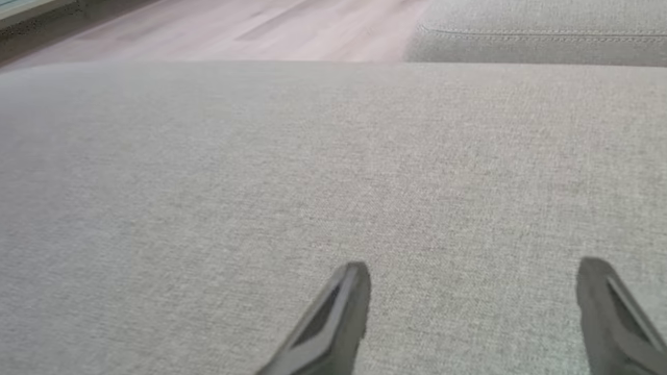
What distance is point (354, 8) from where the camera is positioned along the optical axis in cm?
201.7

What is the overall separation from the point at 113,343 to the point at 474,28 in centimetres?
48.0

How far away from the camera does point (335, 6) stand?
2085mm

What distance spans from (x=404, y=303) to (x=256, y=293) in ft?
0.169

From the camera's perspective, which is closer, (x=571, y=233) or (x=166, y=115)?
(x=571, y=233)

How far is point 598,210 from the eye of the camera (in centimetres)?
17.1

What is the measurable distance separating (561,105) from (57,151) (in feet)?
0.900

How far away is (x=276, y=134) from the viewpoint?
0.931ft

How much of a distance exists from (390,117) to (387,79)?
0.219ft

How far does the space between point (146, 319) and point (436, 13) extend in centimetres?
51.1

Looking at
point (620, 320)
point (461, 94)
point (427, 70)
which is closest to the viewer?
point (620, 320)

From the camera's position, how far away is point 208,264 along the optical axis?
0.200 m

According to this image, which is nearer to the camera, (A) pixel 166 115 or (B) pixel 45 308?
(B) pixel 45 308

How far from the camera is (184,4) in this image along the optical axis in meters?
2.473

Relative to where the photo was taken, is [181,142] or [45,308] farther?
[181,142]

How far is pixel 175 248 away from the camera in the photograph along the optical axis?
0.704ft

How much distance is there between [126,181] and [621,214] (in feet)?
0.728

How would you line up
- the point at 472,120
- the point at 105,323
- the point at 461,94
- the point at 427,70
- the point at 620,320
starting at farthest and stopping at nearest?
the point at 427,70 > the point at 461,94 > the point at 472,120 > the point at 105,323 > the point at 620,320

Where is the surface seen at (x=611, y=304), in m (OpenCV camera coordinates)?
(0.049, 0.021, 0.082)

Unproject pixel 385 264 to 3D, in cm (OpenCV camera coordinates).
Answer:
(1.7, 2.6, 17.5)

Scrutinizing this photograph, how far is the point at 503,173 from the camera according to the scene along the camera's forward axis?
20.5 cm

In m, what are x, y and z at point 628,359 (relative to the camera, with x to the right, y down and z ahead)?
(0.045, 0.027, 0.070)

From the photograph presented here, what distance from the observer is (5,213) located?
27.4 cm
